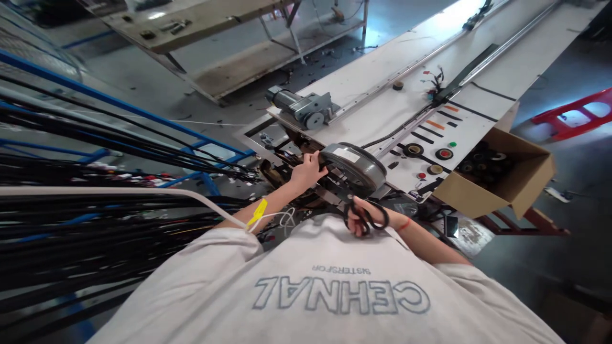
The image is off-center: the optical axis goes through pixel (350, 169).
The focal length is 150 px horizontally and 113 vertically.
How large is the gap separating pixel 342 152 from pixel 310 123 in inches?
10.71

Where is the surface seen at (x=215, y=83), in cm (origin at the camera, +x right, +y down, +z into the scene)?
(-140.9, -119.4, 158.4)

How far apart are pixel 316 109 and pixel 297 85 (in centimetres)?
193.1

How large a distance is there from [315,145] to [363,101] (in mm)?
364

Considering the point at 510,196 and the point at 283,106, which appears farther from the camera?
the point at 510,196

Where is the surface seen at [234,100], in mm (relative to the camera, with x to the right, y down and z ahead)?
(-1375, -1095, 1802)

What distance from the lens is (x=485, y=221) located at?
1.04m

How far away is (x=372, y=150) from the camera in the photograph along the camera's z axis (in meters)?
0.59

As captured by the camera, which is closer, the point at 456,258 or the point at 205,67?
the point at 456,258

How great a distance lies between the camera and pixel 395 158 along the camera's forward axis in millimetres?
579

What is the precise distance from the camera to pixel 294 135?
2.691ft

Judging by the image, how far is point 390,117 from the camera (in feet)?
2.13

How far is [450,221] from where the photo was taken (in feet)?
3.43

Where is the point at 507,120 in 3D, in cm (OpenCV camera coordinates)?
(97.1, -40.4, 92.8)

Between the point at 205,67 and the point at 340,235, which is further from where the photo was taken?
the point at 205,67

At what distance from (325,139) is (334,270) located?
53.4 cm

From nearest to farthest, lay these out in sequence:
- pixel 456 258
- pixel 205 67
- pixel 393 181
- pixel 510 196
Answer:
1. pixel 456 258
2. pixel 393 181
3. pixel 510 196
4. pixel 205 67

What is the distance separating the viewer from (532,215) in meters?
0.89

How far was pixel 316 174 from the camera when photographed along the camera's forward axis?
410mm

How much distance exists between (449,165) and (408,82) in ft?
1.81

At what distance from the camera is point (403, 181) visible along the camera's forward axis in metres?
0.54

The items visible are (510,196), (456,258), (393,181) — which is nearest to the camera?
(456,258)

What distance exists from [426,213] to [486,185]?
0.67 meters
